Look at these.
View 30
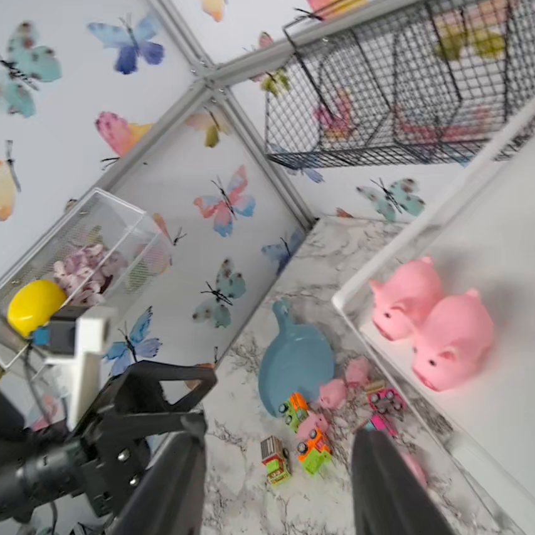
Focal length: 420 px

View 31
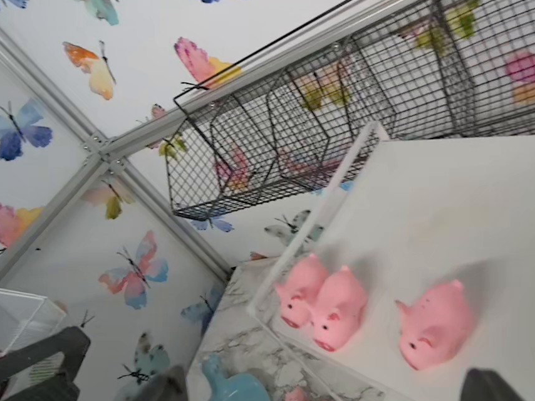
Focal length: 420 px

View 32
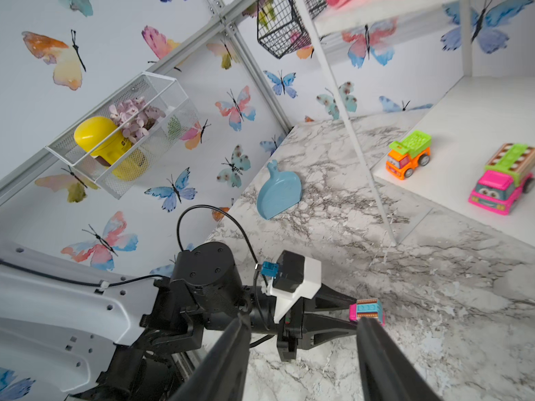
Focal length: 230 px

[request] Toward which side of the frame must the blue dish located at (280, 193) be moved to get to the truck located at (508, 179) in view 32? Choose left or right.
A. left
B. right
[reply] B. right
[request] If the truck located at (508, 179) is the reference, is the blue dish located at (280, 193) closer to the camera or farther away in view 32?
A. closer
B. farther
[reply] B. farther
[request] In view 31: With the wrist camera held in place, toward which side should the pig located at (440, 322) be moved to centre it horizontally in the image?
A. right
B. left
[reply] B. left
